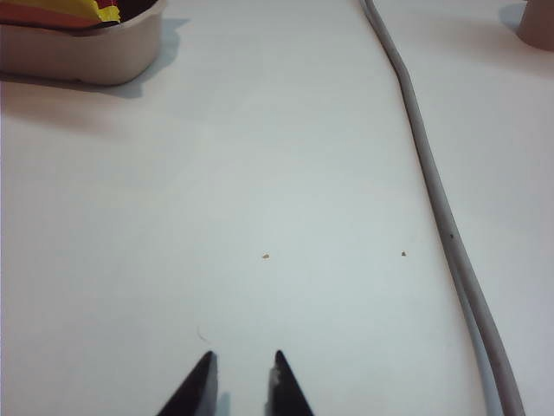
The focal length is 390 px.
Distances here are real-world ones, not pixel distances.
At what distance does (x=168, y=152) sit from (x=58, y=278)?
0.099m

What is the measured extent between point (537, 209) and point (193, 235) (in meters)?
0.189

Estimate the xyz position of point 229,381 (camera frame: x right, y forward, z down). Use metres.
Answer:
(-0.021, 0.159, 0.070)

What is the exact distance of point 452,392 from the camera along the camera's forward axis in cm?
15.6

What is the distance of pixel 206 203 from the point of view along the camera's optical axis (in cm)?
22.2

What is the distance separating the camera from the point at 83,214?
0.216 m

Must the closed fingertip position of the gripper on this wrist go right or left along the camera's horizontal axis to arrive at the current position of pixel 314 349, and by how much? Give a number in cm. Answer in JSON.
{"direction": "right", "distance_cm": 2.3}

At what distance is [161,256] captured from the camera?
0.198m

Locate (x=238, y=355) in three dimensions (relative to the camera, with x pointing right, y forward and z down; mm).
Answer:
(-18, 165, 62)

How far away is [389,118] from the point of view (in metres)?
0.274

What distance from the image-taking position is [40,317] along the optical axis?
6.94 inches

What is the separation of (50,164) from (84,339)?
0.125 meters

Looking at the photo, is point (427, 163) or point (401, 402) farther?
point (427, 163)

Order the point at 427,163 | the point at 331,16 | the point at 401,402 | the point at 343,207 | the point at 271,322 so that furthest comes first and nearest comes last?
1. the point at 331,16
2. the point at 427,163
3. the point at 343,207
4. the point at 271,322
5. the point at 401,402

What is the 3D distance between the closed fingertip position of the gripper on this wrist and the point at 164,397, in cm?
7.9

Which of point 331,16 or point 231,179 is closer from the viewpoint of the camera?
point 231,179

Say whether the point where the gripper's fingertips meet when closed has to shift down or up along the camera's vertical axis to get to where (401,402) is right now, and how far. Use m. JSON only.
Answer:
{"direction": "down", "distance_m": 0.039}

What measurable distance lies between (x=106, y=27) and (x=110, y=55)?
0.077 ft

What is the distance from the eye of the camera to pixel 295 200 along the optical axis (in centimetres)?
22.3

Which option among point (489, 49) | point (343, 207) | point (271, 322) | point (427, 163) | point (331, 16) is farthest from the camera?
point (331, 16)

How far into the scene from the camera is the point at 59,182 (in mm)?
233

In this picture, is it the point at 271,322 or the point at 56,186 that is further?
the point at 56,186

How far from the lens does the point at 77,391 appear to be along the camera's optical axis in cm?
15.6

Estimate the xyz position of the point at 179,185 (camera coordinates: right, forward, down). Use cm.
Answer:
(-6.0, 23.1, -1.3)

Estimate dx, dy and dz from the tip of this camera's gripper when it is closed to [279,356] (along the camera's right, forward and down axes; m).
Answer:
(0.008, 0.063, 0.023)

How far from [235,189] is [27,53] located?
18.7 centimetres

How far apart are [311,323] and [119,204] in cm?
12.6
